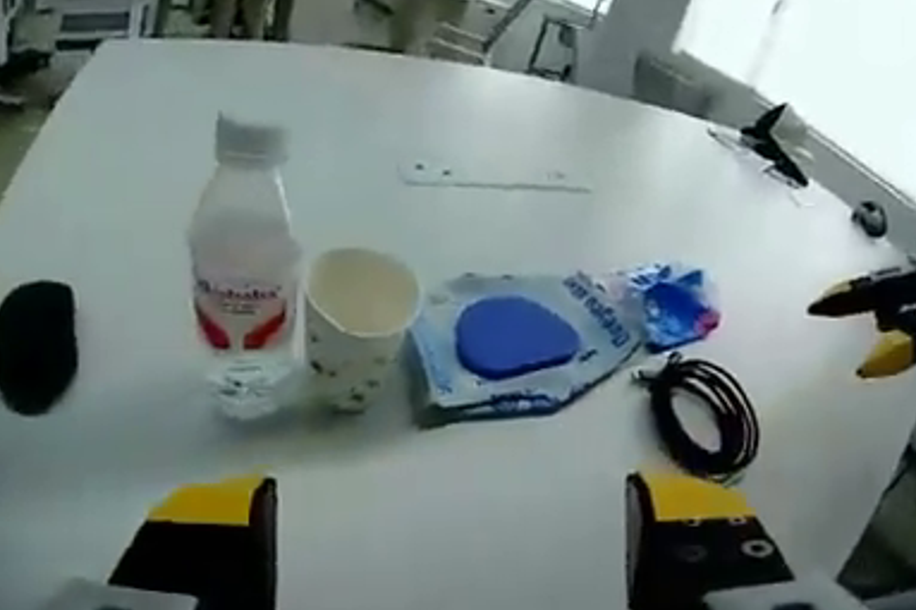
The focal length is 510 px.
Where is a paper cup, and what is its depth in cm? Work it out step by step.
Position in the image: (362, 293)
Edges: (363, 249), (363, 407)
Size in pixels = 407 - 249 = 158 px
Physical size ≈ 9.5 cm
Distance from the camera = focal length * physical size / size in pixels = 510 * 9.5 / 158 = 30.7 cm
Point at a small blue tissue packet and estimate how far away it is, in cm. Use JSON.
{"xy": [505, 343], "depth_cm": 37.4}
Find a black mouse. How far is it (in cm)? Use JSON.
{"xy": [34, 324], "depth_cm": 23.7}
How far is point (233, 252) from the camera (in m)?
0.202
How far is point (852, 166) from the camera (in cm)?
186.9
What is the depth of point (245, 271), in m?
0.207
